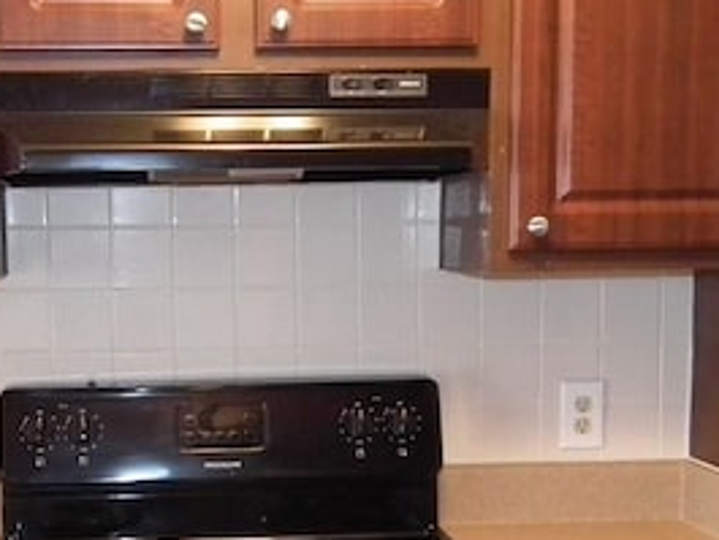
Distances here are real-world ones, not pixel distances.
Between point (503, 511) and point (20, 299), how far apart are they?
975 mm

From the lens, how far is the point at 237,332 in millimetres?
1841

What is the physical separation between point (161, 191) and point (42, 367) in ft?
1.27

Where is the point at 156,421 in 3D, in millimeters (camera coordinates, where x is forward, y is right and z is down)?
(1720, -356, 266)

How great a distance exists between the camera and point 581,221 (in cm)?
164

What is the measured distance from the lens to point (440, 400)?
1.91 m

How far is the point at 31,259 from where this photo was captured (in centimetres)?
176

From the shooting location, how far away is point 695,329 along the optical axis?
79.0 inches

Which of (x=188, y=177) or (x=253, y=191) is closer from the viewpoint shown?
(x=188, y=177)

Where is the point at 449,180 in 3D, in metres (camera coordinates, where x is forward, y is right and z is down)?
(1.82, 0.15, -0.15)

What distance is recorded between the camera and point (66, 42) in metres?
1.47

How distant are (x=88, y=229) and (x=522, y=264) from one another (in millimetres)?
751

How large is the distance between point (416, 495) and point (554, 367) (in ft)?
1.20

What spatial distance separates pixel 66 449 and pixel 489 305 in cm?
82

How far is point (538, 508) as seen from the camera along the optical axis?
6.35ft

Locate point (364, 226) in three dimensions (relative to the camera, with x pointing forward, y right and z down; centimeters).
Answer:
(189, 0, -8)

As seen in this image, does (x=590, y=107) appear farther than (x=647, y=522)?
No

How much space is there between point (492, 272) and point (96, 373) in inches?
28.3

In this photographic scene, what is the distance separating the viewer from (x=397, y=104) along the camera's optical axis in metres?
1.56

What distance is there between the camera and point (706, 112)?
65.7 inches
